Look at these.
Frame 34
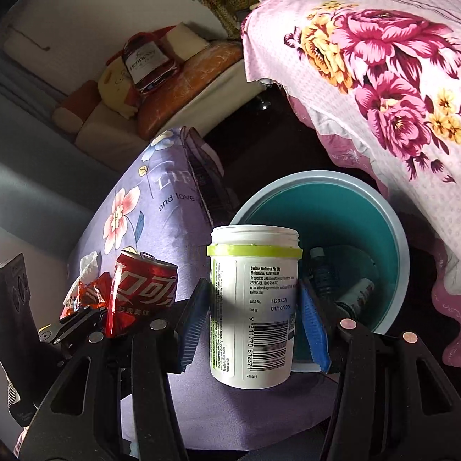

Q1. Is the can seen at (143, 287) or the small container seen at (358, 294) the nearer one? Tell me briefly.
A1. The can is in front.

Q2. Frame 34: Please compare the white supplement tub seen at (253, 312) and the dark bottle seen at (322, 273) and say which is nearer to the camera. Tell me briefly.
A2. It looks like the white supplement tub is nearer.

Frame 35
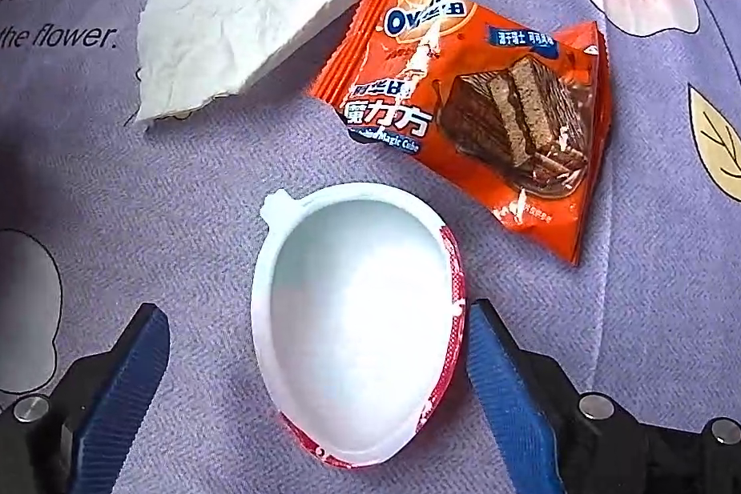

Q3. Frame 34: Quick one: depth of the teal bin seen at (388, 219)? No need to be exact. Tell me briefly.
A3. Approximately 196 mm.

